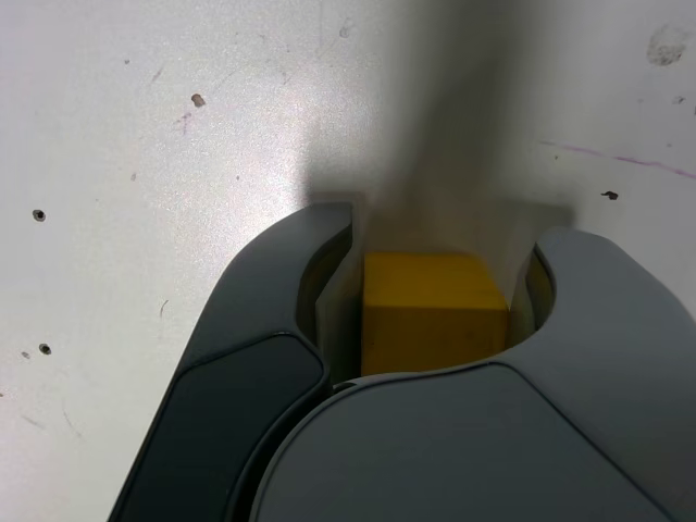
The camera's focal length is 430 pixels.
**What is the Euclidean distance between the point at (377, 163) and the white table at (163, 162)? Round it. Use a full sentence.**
Measured in 3D, the distance from the point at (377, 163) to the white table at (163, 162) is 7 cm.

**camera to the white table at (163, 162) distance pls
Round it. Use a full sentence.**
The distance between the lens and the white table at (163, 162) is 14 cm.

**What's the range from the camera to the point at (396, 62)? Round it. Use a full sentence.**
The camera is separated from the point at (396, 62) by 13 cm.

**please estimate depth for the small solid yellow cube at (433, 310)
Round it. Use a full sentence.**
The small solid yellow cube at (433, 310) is at a depth of 11 cm.

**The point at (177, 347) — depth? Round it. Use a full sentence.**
In camera coordinates, the point at (177, 347) has a depth of 17 cm.

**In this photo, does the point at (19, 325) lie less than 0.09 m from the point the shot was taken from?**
No

